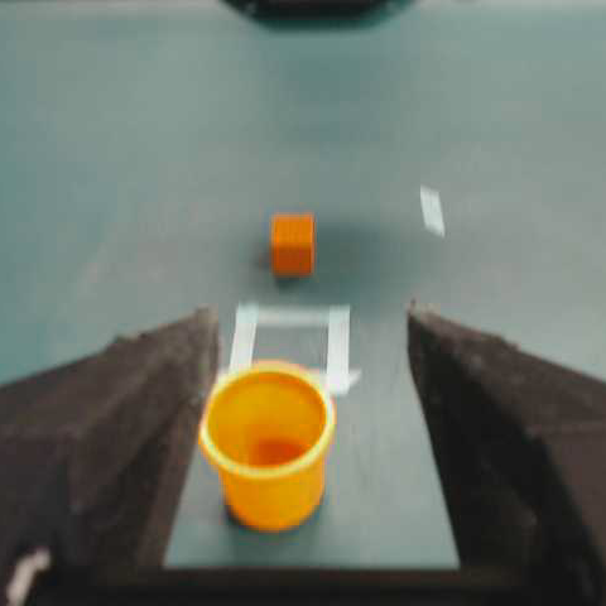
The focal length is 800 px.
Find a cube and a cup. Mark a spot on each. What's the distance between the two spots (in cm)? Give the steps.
Cube: pixel (292, 243), depth: about 48.6 cm
Cup: pixel (268, 445), depth: about 38.6 cm
Gap across the image: about 10.4 cm
Depth gap = 48.6 - 38.6 = 10.0 cm
Distance = sqrt(gap across the image^2 + depth gap^2) = sqrt(10.4^2 + 10.0^2) = 14.4 cm
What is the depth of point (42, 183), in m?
0.588
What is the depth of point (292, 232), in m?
0.495
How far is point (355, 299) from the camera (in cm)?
48.1
